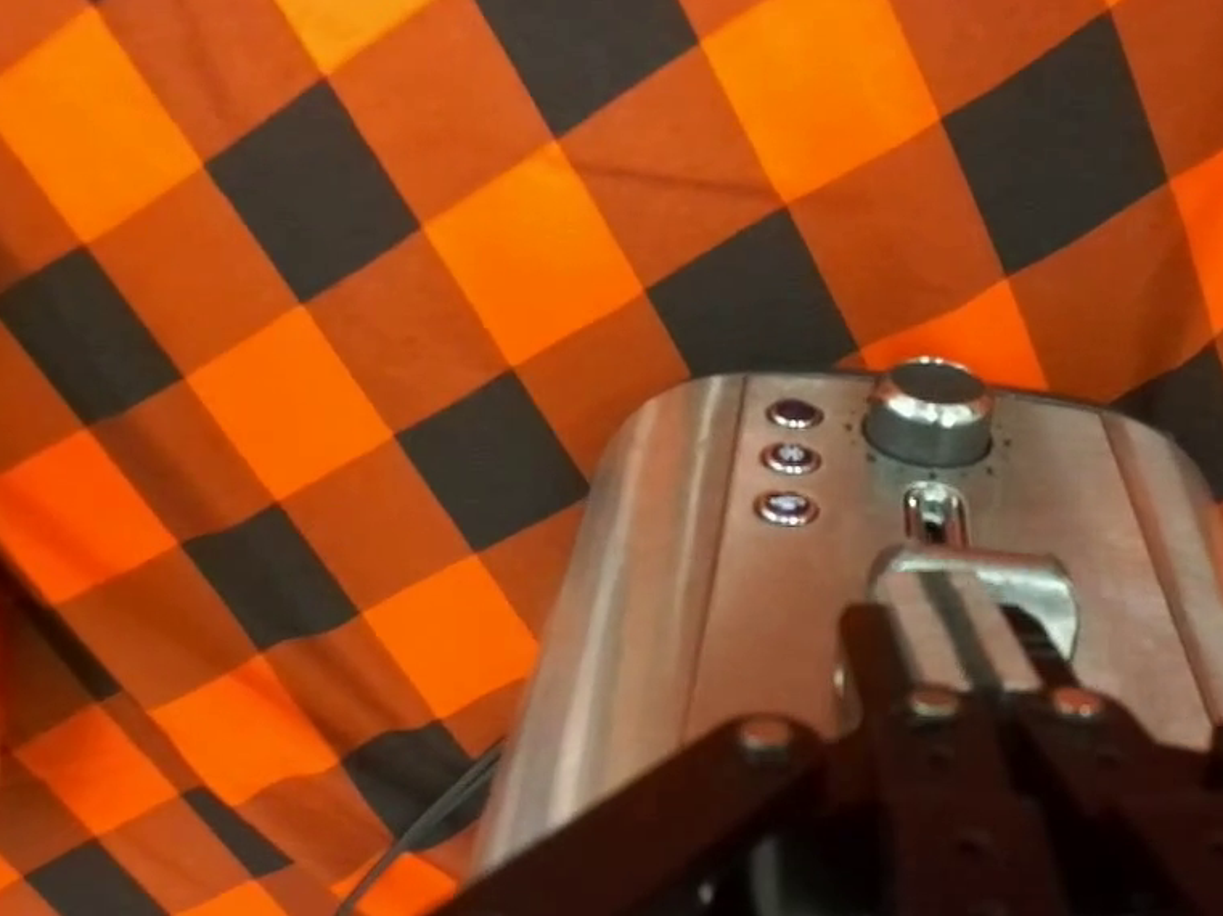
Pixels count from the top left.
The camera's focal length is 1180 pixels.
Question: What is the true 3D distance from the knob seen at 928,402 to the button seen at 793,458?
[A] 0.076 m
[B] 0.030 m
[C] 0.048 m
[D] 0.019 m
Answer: [B] 0.030 m

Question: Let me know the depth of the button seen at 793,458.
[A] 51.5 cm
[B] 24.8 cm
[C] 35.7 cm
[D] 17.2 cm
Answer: [B] 24.8 cm

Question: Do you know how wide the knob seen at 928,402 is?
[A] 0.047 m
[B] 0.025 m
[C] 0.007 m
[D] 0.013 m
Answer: [B] 0.025 m

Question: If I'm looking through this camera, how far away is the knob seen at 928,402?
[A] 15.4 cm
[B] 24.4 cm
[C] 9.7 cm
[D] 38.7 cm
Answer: [B] 24.4 cm

